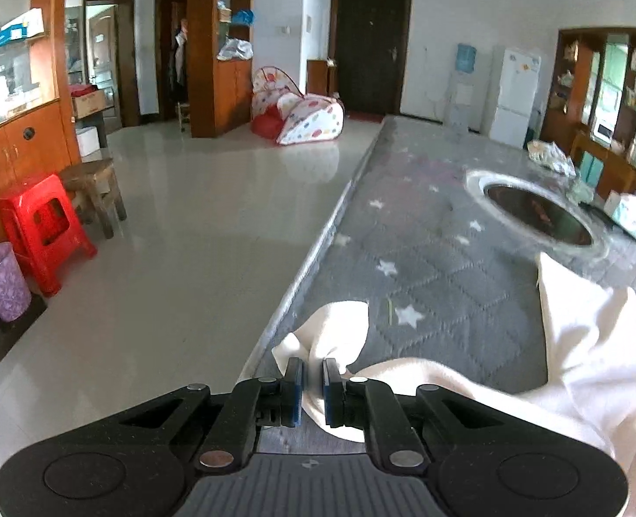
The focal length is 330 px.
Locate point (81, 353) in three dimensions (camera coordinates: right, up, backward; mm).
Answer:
(-877, -330, -927)

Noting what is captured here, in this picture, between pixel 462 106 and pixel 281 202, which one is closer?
pixel 281 202

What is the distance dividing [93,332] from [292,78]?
3.286 m

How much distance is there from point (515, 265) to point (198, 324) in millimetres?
1051

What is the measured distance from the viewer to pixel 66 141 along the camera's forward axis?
131.7cm

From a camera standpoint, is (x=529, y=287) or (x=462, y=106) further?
(x=462, y=106)

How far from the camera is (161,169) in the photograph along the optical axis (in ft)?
7.739

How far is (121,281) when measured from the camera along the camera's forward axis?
4.126 ft

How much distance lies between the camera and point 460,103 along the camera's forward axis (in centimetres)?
362.2

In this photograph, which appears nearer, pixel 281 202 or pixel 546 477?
pixel 546 477

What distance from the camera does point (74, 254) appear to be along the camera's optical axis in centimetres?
138.3

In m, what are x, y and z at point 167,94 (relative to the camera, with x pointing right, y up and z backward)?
(-1.918, 2.167, -3.499)

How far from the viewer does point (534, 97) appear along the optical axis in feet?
9.732

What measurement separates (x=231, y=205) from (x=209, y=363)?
1.093 m

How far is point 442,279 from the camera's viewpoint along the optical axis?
302mm

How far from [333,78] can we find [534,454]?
4354 mm

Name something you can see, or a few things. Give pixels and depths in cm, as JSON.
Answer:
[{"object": "tiled floor", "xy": [178, 242], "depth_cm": 152.9}]

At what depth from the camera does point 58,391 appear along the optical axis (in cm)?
78.0
